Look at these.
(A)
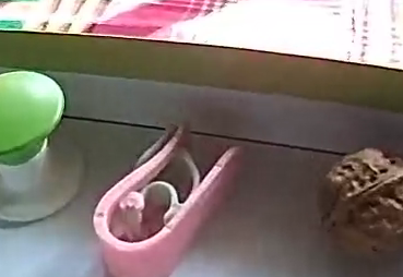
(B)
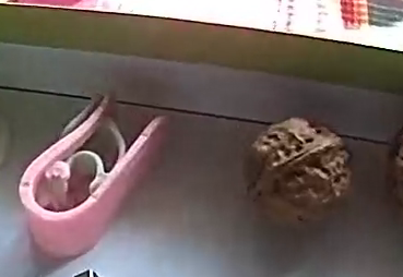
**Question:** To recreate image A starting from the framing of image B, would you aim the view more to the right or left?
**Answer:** Left.

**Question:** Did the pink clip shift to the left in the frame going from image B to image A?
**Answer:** No.

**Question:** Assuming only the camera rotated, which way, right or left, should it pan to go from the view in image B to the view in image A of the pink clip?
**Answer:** Left.

